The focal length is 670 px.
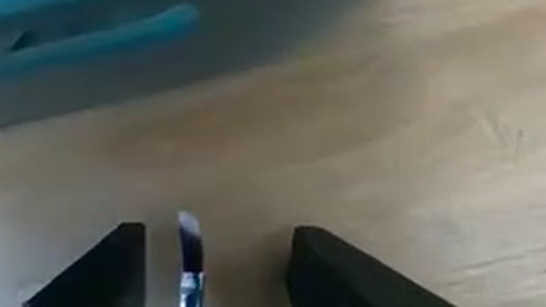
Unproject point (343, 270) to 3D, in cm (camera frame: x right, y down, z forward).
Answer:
(0.8, 1.5, 8.7)

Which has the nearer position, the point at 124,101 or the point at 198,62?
the point at 198,62

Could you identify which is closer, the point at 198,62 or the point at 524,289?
the point at 198,62

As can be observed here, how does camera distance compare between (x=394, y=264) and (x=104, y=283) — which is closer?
(x=104, y=283)

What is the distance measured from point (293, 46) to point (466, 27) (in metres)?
0.031

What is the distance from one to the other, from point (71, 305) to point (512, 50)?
7.9cm

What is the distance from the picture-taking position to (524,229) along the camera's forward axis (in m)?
0.110

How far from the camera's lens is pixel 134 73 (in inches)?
3.13

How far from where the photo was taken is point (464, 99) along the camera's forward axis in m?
0.112

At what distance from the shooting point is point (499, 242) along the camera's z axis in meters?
0.110

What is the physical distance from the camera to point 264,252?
0.108 metres

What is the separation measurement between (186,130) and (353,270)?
38 millimetres

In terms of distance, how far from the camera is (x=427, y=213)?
0.110 meters

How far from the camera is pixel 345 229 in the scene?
0.109 meters

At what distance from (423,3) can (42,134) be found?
0.066 meters

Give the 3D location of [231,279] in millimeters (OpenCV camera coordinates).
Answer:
(-7, 20, 108)

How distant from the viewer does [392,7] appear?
0.369 feet

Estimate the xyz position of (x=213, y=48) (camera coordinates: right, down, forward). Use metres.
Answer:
(-0.007, -0.012, 0.077)

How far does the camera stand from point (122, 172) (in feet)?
0.355
